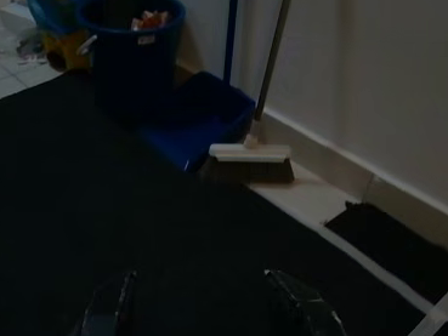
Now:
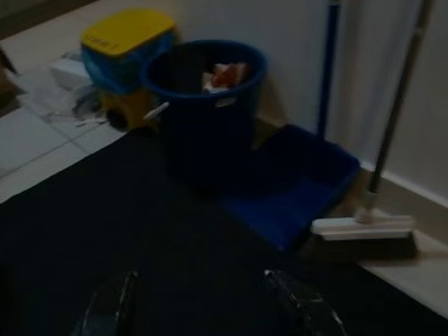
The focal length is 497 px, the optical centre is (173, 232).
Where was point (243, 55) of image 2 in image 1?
[166, 5]
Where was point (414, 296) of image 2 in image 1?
[285, 210]
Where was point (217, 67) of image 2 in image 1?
[144, 14]
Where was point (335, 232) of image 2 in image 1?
[227, 154]
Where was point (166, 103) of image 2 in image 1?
[95, 36]
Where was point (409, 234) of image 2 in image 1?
[286, 161]
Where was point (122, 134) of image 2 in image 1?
[59, 73]
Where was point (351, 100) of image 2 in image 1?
[250, 48]
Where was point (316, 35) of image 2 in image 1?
out of view
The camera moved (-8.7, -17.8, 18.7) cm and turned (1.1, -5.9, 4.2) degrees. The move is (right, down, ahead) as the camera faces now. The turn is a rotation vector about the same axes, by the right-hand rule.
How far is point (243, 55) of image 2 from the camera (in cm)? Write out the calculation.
In image 1: (166, 5)
Lens distortion: small
With the camera's turn undone = (166, 5) rotated by (-1.1, 5.9, -4.2) degrees = (201, 15)
Parallax in x = 201 − 243 = -42 px
Pixels from centre = 201 − 173 = 28 px
Depth = (focal length × move right − pixels from centre × move ahead) / parallax = (497 × (-8.7) − 28 × 18.7) / (-42) = (-4323.9 − 523.6) / (-42) = -4847.5 / (-42) = 115.4 cm
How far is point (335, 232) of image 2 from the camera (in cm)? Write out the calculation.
In image 1: (227, 154)
Lens distortion: small
With the camera's turn undone = (227, 154) rotated by (-1.1, 5.9, -4.2) degrees = (274, 157)
Parallax in y = 157 − 232 = -75 px
Pixels from centre = 157 − 232 = -75 px
Depth = (focal length × move down − pixels from centre × move ahead) / parallax = (497 × (-17.8) − (-75) × 18.7) / (-75) = (-8846.6 − (-1402.5)) / (-75) = -7444.1 / (-75) = 99.3 cm
